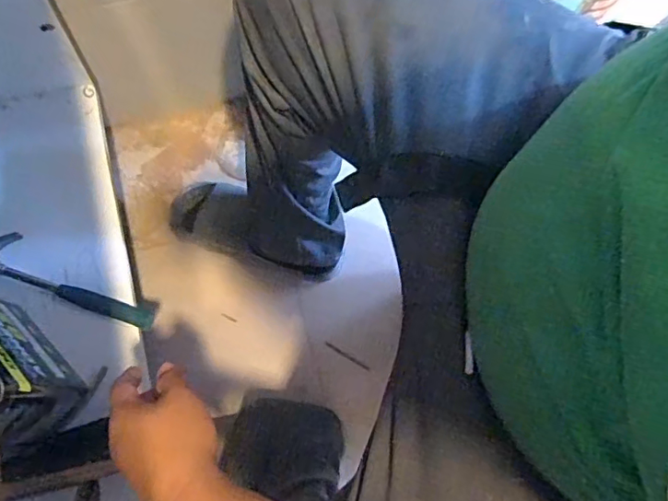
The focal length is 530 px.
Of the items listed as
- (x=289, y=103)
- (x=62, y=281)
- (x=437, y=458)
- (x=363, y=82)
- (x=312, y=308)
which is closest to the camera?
(x=437, y=458)

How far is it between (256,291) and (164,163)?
27.6cm

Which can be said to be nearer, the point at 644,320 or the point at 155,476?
the point at 644,320

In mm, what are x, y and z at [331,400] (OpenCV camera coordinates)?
(-9, 230, 828)

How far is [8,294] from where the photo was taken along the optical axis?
63.5 cm

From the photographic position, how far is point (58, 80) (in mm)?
715

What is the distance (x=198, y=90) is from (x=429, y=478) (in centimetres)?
73.0

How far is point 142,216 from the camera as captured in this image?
854 mm

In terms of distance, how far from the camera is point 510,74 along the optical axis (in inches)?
16.49

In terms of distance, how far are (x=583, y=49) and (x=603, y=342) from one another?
0.27 m

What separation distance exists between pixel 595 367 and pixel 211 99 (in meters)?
0.79

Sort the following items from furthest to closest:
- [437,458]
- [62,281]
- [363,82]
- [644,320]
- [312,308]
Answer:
[312,308] > [62,281] > [363,82] > [437,458] > [644,320]

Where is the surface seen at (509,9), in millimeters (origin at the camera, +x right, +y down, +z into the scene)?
(129, -182, 425)

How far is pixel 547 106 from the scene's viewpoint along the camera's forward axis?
421mm

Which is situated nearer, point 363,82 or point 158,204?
point 363,82

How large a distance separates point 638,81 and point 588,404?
0.16 metres

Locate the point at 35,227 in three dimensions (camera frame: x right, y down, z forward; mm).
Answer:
(-408, -32, 671)

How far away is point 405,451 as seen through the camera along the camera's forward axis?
38.9 cm

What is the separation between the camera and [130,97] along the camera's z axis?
0.86 m

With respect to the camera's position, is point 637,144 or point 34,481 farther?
point 34,481

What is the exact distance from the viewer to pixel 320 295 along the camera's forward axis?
33.99 inches

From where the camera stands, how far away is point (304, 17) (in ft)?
1.47

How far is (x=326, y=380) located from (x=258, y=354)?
0.374 ft
